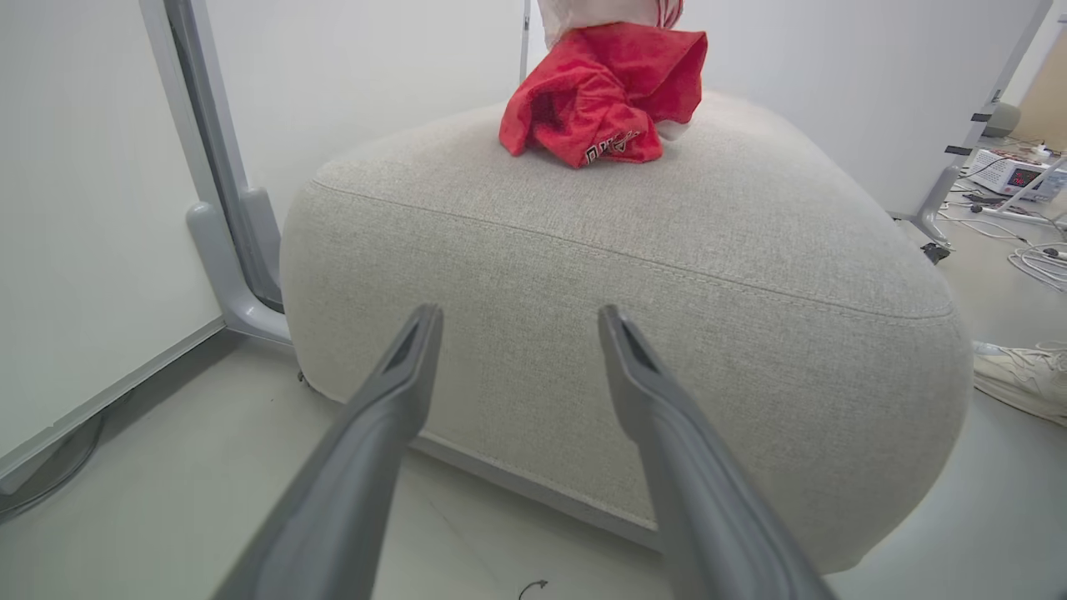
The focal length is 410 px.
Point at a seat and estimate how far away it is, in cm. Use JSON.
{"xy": [625, 274], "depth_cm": 26.3}
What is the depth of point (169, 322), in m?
0.509
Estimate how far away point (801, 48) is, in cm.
100.7
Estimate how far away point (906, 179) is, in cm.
104.9
